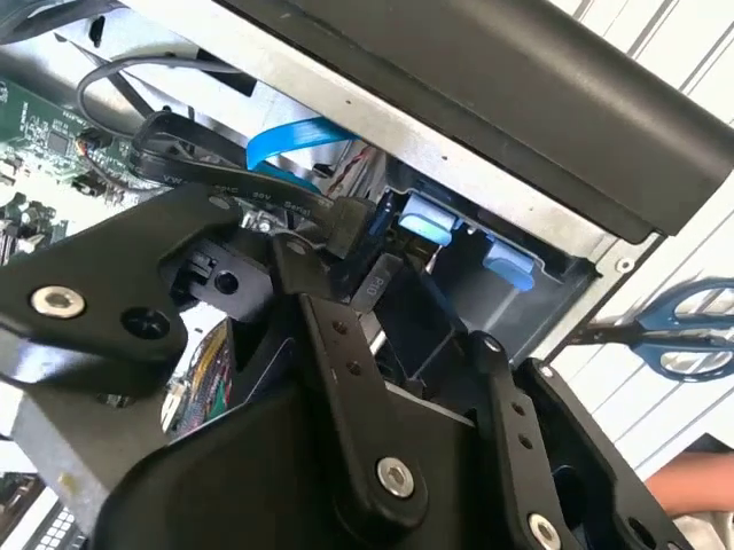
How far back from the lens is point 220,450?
65 mm
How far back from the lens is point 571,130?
112 mm
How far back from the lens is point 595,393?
361 mm
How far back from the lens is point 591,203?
120 mm
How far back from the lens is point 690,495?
503 mm
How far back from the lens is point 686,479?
510 mm
